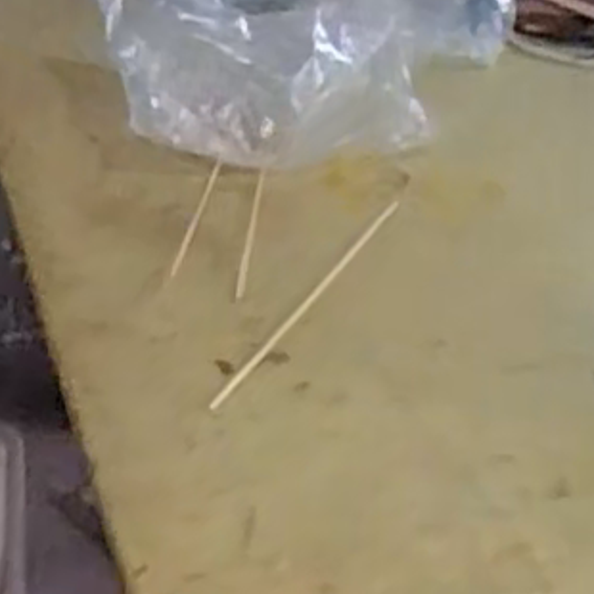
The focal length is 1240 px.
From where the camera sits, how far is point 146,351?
581 millimetres

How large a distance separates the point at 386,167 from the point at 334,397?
235mm

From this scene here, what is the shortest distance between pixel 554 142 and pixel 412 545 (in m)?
0.48

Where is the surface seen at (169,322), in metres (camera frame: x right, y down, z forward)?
(-0.062, 0.012, 0.603)

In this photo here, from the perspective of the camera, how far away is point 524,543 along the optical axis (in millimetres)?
491

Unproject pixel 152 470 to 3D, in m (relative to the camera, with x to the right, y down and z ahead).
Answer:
(-0.059, 0.070, 0.508)

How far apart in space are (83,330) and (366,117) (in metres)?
0.28

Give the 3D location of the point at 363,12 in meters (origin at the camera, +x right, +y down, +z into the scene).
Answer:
(0.046, -0.198, 0.854)

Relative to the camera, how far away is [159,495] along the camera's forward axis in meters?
0.50

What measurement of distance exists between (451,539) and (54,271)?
0.801ft

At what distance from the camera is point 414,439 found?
0.56 m

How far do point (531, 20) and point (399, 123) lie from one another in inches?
13.30

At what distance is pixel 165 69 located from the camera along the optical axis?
70.0 cm

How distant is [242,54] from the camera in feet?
2.36

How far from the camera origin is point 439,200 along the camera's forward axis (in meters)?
0.78

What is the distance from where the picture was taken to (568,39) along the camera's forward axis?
41.30 inches

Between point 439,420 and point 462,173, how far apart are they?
0.916 feet

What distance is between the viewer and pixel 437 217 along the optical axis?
0.77 m
